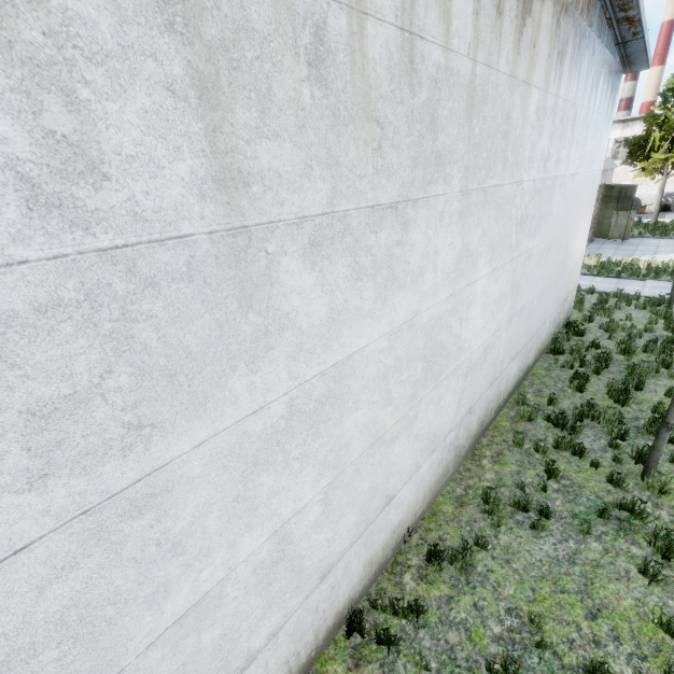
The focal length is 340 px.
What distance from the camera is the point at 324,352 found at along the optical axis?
3164mm

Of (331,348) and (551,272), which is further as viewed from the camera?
(551,272)

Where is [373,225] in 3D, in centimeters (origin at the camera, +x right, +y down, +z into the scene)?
(34, -106, 327)

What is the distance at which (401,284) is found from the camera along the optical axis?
3.87m

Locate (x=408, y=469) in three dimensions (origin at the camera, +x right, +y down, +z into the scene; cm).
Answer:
(108, 201, 520)

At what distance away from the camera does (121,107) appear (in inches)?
65.1

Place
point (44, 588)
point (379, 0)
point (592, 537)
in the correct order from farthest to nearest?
point (592, 537)
point (379, 0)
point (44, 588)

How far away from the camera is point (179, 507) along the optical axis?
7.85ft

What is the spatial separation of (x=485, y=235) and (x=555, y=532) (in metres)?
5.00

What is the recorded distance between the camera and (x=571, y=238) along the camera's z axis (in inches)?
404

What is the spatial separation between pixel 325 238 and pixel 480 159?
313cm

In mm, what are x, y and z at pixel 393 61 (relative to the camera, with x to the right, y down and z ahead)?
(488, -2375, 2972)

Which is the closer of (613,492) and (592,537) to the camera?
(592,537)

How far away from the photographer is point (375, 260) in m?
3.41

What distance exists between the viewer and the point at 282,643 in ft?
12.2

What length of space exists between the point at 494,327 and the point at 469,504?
3334mm

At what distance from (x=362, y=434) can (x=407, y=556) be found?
9.75 feet

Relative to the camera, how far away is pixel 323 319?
120 inches

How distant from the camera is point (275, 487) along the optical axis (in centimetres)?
308

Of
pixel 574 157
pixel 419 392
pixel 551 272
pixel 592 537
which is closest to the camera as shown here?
pixel 419 392

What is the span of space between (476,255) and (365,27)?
3.44m

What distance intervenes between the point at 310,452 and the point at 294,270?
1.77 m

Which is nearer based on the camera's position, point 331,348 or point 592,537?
point 331,348
